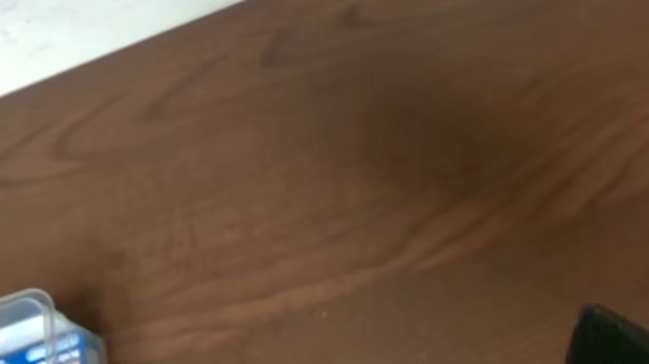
Query: Estimate the camera's range to pixel x=207, y=155. No need to be exact.
Result: 0.55 m
Query: From where this photo was taken, how far away is pixel x=216, y=269? No need to be exact.
Result: 0.50 m
Query: How far away does pixel x=88, y=221 sit from the point where this was shot? No need to be exact.
Result: 0.55 m
Query: For this image, determine the depth of pixel x=368, y=198. No need to be exact.
Result: 0.51 m
Query: What's the depth to pixel x=153, y=316? No need to be exact.
Result: 0.49 m
Query: Guess how far pixel x=445, y=18 is from the lens. No need to be exact.
Result: 0.57 m
